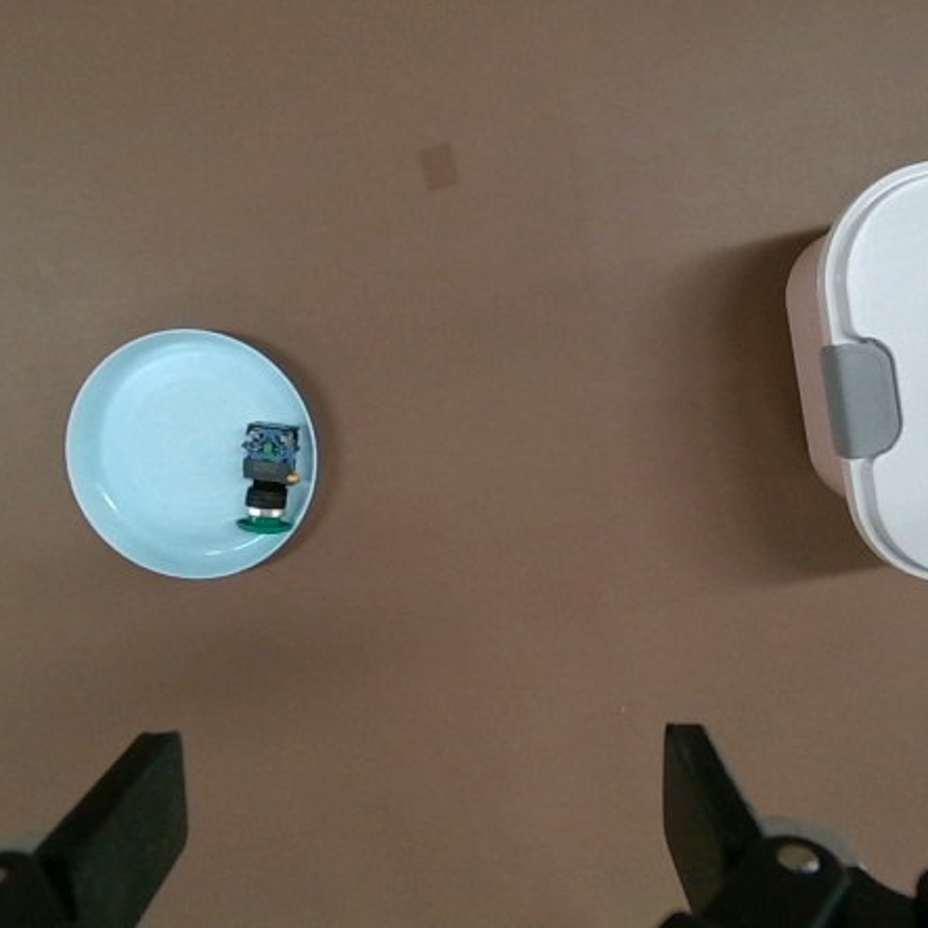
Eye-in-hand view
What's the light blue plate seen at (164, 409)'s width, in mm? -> The light blue plate seen at (164, 409): about 181 millimeters.
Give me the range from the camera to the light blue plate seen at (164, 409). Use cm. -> Looks like 60 centimeters.
